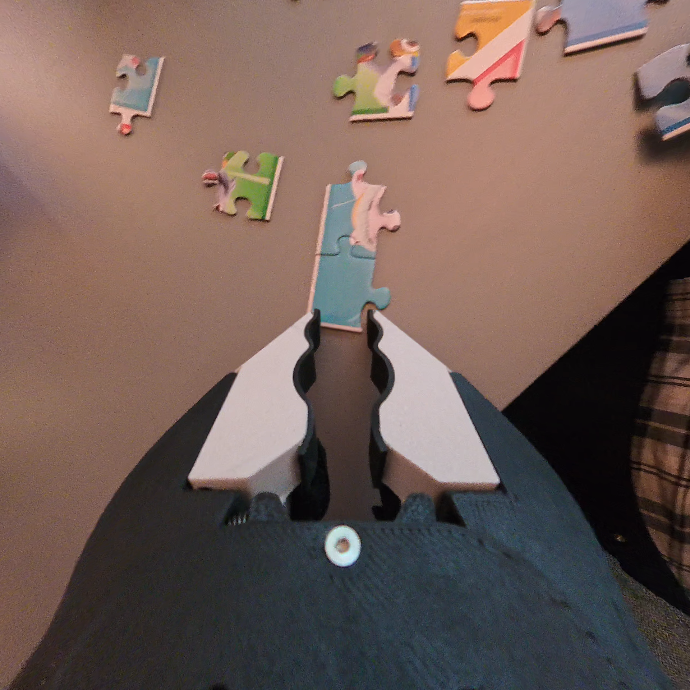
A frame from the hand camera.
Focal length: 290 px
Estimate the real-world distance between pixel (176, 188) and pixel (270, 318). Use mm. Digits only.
105
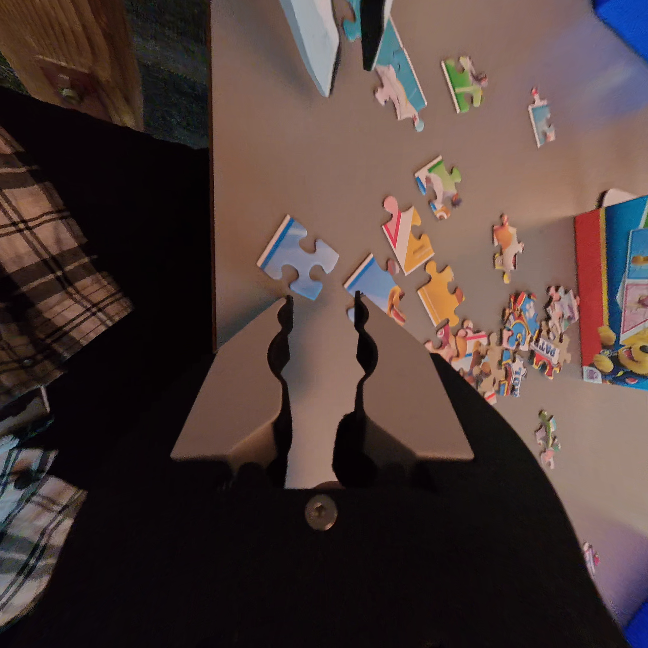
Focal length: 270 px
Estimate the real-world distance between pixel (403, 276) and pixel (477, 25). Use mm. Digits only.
223
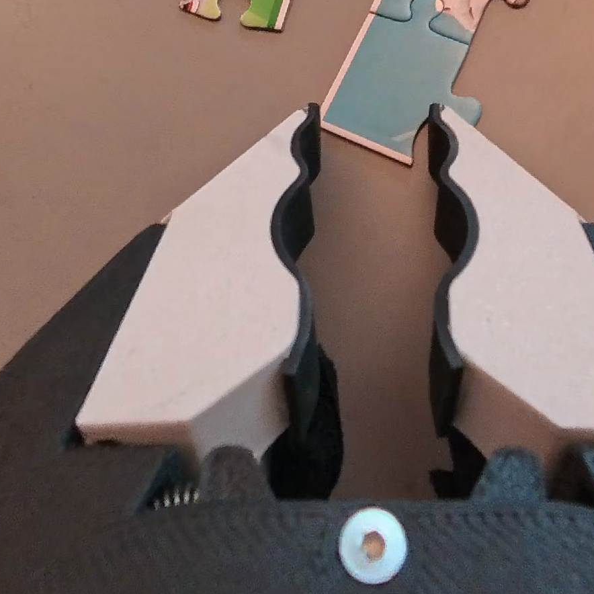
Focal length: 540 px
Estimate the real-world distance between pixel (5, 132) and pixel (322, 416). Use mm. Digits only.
143
